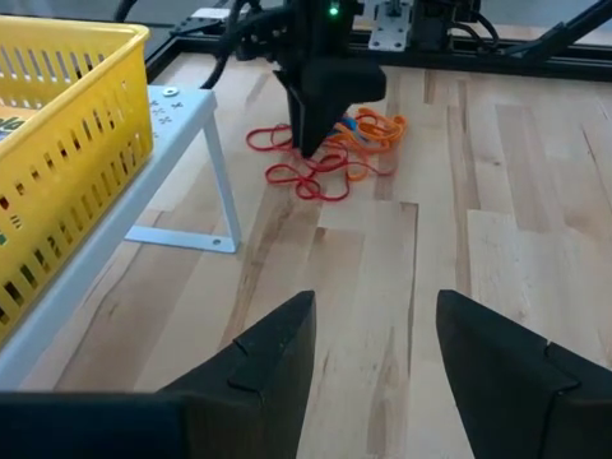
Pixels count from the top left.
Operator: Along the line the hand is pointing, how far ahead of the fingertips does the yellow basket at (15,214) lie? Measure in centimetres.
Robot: 2.4 cm in the pointing direction.
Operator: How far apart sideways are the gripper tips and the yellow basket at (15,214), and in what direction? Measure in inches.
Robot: Best guess: 4.4 in to the left.
